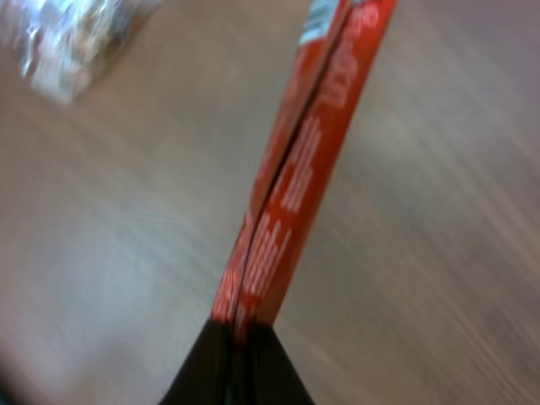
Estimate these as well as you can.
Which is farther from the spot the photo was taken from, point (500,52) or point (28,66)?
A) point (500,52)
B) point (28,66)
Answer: B)
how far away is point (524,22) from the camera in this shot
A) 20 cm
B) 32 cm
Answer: A)
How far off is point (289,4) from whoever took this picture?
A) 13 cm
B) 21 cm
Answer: B)
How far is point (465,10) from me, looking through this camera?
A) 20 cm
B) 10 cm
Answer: A)
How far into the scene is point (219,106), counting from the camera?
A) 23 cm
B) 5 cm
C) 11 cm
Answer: A)
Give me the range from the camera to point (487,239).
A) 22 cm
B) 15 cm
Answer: A)
